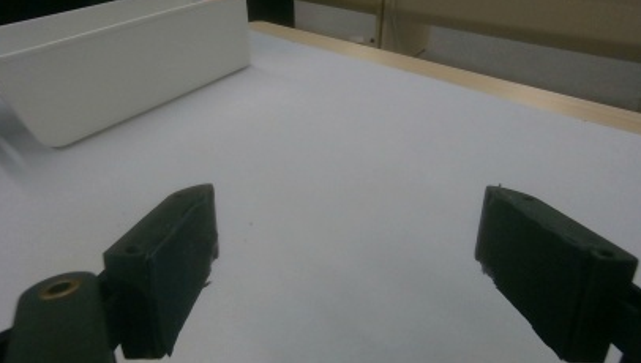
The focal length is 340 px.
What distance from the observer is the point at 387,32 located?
1.712 metres

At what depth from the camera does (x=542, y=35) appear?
1367 mm

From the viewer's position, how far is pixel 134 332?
0.211 feet

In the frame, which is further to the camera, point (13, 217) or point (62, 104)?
point (62, 104)

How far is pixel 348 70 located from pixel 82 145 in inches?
12.22

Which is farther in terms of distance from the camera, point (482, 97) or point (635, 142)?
point (482, 97)

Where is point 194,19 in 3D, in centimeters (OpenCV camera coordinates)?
(-13.6, -17.5, 36.6)

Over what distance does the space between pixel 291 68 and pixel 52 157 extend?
281mm

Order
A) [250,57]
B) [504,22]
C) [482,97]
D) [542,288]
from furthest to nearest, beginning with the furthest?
[504,22] → [250,57] → [482,97] → [542,288]

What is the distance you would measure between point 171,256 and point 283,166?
231 millimetres

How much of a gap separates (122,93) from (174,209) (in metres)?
0.326

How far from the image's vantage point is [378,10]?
166.8 cm

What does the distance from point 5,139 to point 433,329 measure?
426mm

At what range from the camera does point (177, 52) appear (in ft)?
1.202

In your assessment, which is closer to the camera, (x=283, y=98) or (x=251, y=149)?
(x=251, y=149)

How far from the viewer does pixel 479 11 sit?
1456mm

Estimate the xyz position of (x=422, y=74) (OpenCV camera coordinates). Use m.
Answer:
(0.138, -0.145, 0.466)

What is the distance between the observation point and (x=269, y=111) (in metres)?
0.368

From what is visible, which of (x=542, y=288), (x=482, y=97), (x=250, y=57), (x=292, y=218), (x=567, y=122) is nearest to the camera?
(x=542, y=288)

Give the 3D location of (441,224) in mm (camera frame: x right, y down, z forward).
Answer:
(86, 31, 244)

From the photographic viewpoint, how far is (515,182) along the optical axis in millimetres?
273

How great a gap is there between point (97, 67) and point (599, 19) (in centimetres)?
159.1

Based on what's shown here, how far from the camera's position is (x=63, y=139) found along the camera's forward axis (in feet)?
1.051
